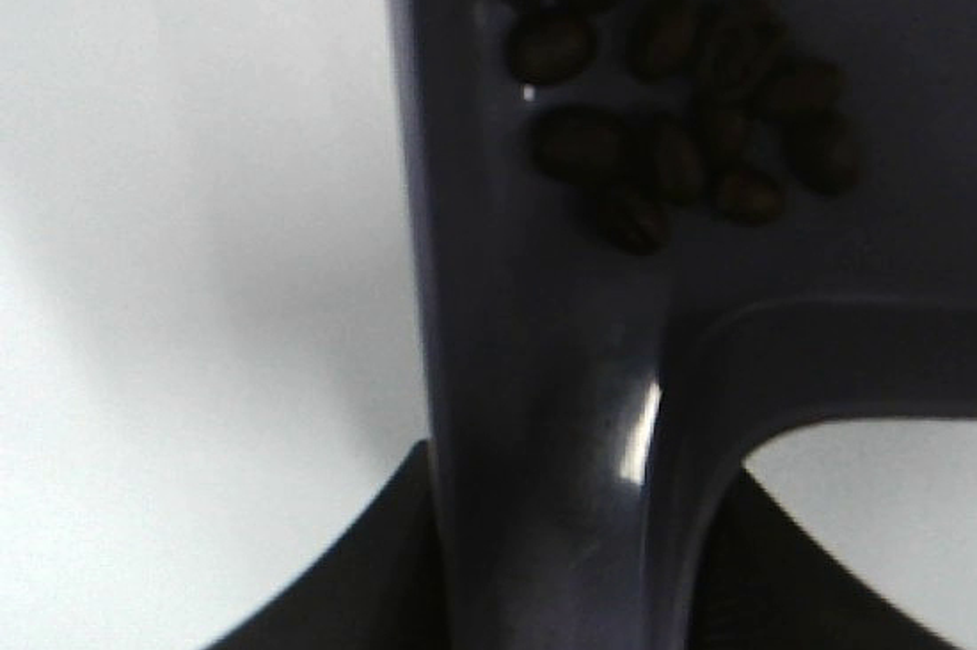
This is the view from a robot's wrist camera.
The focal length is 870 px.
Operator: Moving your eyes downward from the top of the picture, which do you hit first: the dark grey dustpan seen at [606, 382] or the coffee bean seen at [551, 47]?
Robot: the coffee bean
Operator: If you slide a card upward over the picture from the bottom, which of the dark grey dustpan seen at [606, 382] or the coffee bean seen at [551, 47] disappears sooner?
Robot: the dark grey dustpan
